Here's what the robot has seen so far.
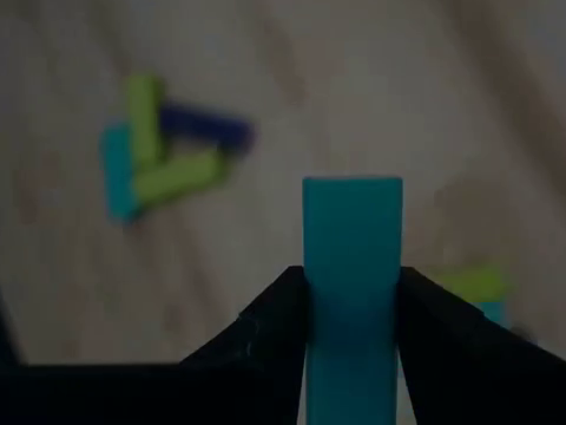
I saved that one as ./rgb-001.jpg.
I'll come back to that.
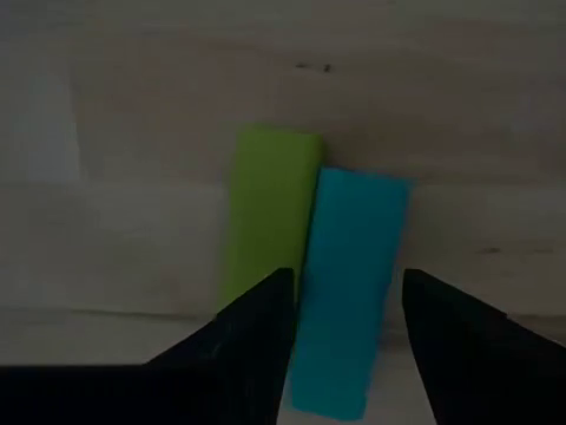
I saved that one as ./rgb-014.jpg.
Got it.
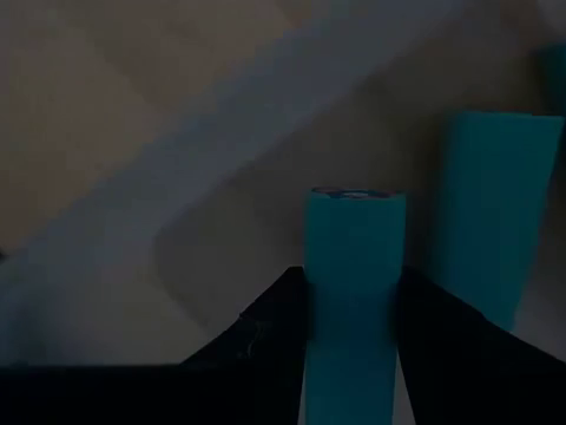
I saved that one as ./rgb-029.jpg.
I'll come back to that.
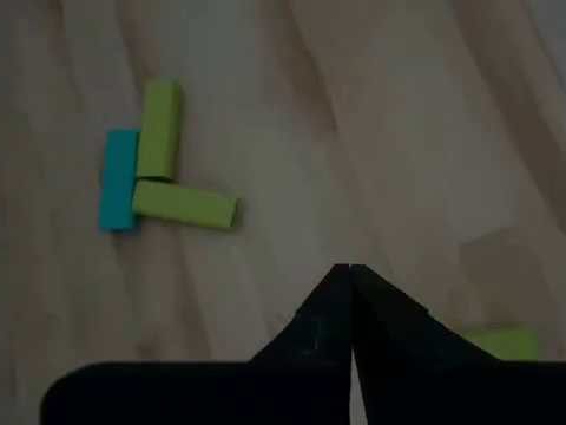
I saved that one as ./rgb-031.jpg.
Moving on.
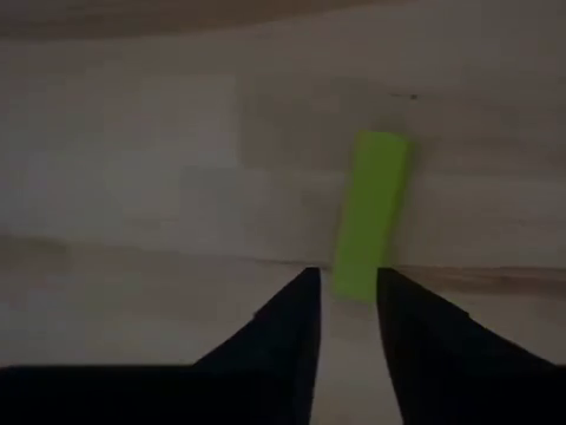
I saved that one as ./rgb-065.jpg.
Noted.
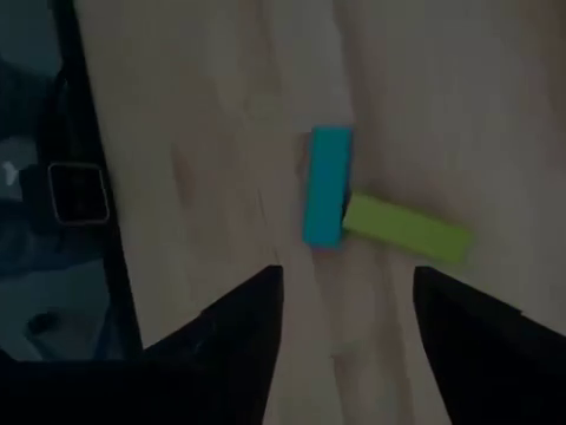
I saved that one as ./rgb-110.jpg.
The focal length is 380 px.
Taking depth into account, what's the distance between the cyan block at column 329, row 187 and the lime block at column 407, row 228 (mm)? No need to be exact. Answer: Approx. 56 mm
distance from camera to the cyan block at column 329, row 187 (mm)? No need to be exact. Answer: Approx. 248 mm
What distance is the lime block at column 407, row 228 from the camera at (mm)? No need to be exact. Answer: Approx. 235 mm
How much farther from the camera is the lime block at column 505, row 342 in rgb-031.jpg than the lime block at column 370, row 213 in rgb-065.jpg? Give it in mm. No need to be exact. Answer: 50 mm
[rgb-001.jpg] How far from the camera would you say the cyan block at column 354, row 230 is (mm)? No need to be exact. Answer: Approx. 94 mm
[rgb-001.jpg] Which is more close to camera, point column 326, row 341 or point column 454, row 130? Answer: Point column 326, row 341
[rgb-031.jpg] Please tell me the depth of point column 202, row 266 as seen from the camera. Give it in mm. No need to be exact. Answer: Approx. 277 mm
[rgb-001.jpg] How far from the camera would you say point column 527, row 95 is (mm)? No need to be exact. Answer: Approx. 244 mm
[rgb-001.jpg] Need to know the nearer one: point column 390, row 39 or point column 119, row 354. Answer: Point column 390, row 39
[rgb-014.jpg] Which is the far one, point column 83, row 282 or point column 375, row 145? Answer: Point column 83, row 282
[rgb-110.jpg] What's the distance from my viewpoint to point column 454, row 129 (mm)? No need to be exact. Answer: Approx. 237 mm
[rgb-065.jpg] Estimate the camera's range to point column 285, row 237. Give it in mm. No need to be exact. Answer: Approx. 198 mm
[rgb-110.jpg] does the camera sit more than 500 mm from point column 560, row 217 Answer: No
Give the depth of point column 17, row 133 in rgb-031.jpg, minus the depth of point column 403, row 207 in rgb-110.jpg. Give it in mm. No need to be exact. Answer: 80 mm
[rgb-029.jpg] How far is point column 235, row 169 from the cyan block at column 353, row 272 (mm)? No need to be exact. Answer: Approx. 50 mm
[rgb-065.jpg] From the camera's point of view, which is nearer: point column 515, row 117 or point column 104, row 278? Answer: Point column 515, row 117
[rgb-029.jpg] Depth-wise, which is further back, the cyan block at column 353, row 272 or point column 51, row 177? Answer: Point column 51, row 177
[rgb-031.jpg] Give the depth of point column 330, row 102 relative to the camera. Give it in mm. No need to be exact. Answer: Approx. 284 mm
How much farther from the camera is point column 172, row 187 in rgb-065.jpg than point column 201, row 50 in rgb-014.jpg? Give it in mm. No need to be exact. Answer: 92 mm
